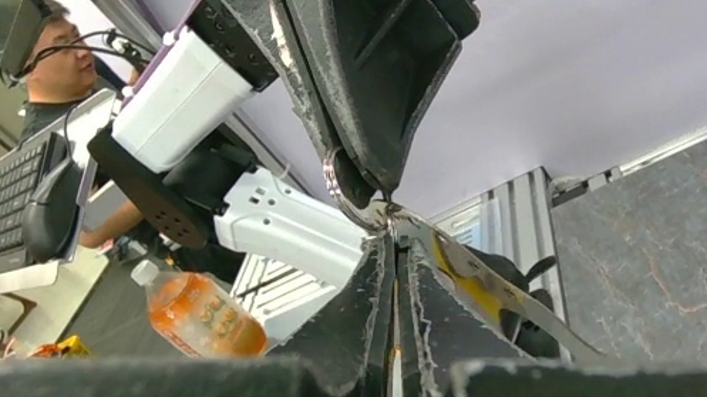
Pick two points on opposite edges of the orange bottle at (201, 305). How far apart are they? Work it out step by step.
Actual size ≈ 9.3 cm
Edge pixels: (168, 341), (220, 286)
Size in pixels = √((220 − 168)² + (341 − 286)²) = 76 px
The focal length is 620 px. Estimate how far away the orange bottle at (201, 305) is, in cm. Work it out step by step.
Depth = focal length × actual size ÷ size in pixels = 620 × 9.3 ÷ 76 = 75.9 cm
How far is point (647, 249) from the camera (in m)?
0.59
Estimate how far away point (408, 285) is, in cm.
11.2
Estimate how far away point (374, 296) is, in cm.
10.4
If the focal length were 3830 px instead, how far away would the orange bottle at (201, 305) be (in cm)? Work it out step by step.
Depth = focal length × actual size ÷ size in pixels = 3830 × 9.3 ÷ 76 = 468.7 cm
